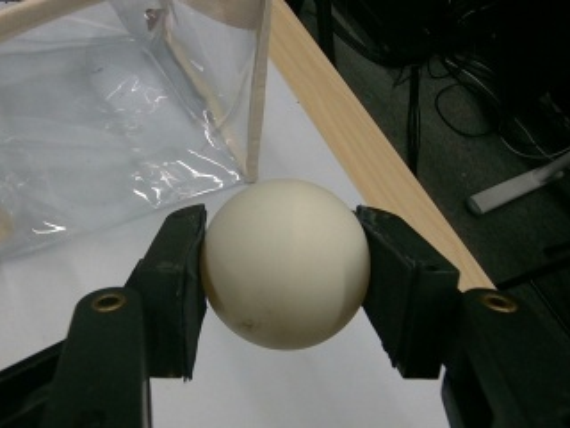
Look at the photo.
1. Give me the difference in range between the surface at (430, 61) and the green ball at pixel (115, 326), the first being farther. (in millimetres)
no green ball in this image
